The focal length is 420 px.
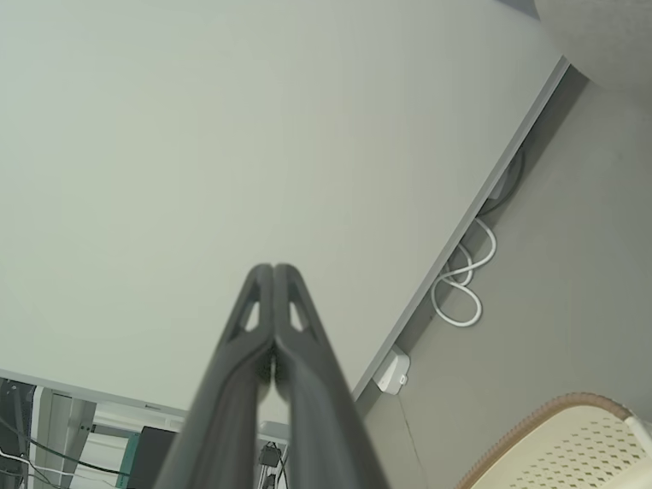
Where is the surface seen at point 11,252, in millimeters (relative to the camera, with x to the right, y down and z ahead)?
(-552, 13, 672)

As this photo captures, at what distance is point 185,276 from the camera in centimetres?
75.0

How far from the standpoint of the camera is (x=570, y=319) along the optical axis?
2.027 feet

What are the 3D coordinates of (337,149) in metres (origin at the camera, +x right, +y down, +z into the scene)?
(0.018, -0.153, 0.681)

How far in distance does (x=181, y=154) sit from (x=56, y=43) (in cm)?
22.4

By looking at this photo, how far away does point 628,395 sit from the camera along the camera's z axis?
0.514m

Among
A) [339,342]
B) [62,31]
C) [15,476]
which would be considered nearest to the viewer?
[62,31]

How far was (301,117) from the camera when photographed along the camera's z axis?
0.647m

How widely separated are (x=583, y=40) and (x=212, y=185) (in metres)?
0.515

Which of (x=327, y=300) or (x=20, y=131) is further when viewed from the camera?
(x=327, y=300)

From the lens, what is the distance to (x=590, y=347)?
57.8 centimetres

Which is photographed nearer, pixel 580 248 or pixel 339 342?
pixel 580 248

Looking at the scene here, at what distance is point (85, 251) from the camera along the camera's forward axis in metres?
0.696

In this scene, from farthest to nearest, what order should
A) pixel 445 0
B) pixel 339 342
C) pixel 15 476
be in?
pixel 15 476, pixel 339 342, pixel 445 0

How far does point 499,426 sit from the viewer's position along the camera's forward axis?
0.669 m

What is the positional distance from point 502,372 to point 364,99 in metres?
0.484

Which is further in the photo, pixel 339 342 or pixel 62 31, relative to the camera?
pixel 339 342

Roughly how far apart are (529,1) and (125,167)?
64.4 cm

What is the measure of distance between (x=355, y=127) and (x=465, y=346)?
0.444 m

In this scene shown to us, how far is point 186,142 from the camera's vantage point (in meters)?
0.636

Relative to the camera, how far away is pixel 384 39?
0.616 meters

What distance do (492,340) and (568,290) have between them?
156mm

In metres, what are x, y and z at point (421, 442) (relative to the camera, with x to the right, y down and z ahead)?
(0.185, 0.386, 0.825)
